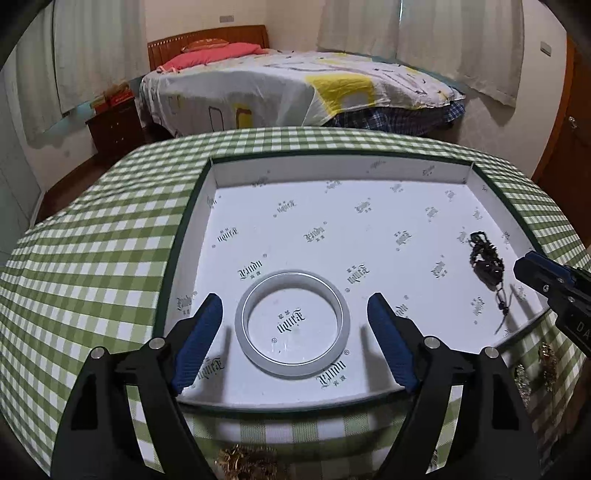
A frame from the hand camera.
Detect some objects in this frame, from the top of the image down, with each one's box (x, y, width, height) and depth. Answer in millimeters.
- bed: [140, 25, 325, 112]; 419 mm
- red pillow: [157, 42, 109, 31]; 1247 mm
- white shallow box: [156, 154, 391, 256]; 190 mm
- gray ring: [235, 271, 115, 106]; 151 mm

